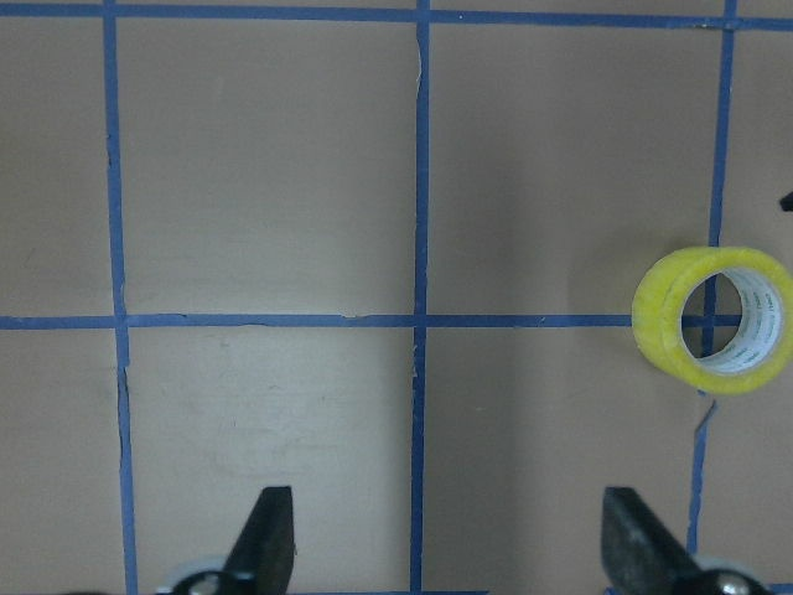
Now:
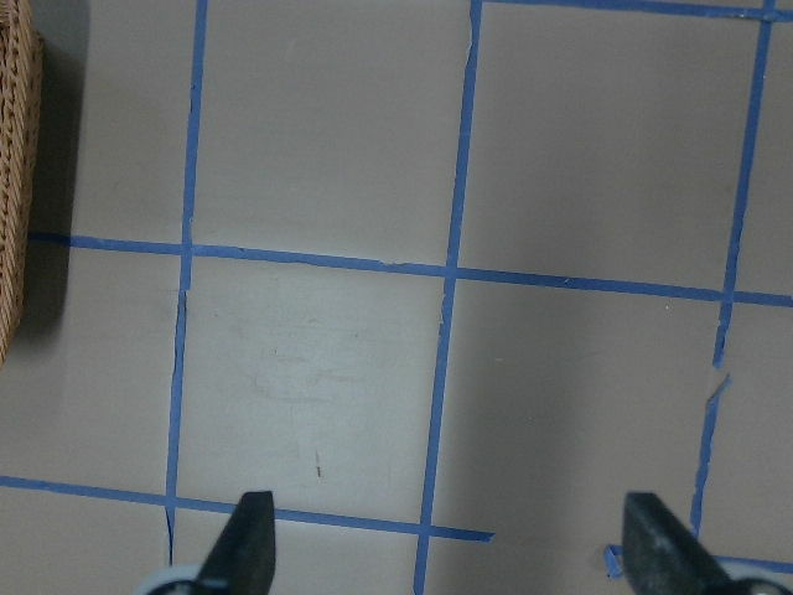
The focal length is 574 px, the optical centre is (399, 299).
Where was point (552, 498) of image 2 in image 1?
[546, 547]
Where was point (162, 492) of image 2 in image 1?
[123, 591]
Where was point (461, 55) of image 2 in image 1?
[411, 84]
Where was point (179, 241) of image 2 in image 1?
[110, 312]
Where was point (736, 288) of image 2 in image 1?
[717, 311]
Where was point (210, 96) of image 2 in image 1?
[130, 146]
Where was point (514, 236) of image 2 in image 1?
[485, 276]
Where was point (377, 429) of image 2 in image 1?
[354, 496]
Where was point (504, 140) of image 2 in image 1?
[466, 174]
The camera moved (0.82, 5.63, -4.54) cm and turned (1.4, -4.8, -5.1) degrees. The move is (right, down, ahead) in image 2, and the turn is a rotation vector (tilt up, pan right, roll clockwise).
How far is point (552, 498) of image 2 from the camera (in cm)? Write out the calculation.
Same point in image 1: (546, 547)
Lens distortion: small
Corrected for the turn = (546, 547) rotated by (-1.4, 4.8, 5.1) degrees = (576, 585)
Disparity in y = 585 - 498 = 87 px
Pixels from centre = 585 - 299 = 286 px
Depth = (focal length * move down - pixels from centre * move ahead) / disparity = (574 * 5.63 - 286 * (-4.54)) / 87 = (3231.62 - (-1298.44)) / 87 = 4530.06 / 87 = 52.1 cm
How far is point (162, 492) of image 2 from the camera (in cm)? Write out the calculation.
Same point in image 1: (123, 591)
Lens distortion: small
Corrected for the turn = (123, 591) rotated by (-1.4, 4.8, 5.1) degrees = (153, 574)
Disparity in y = 574 - 492 = 82 px
Pixels from centre = 574 - 299 = 275 px
Depth = (focal length * move down - pixels from centre * move ahead) / disparity = (574 * 5.63 - 275 * (-4.54)) / 82 = (3231.62 - (-1248.5)) / 82 = 4480.12 / 82 = 54.6 cm
